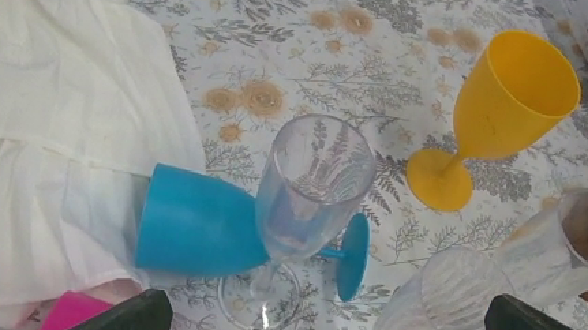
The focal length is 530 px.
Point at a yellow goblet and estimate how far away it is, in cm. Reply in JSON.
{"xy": [493, 115], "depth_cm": 40.8}
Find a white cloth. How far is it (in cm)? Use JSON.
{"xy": [41, 104], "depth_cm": 40.4}
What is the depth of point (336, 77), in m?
0.569
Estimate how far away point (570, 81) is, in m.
0.420
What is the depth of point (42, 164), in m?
0.387
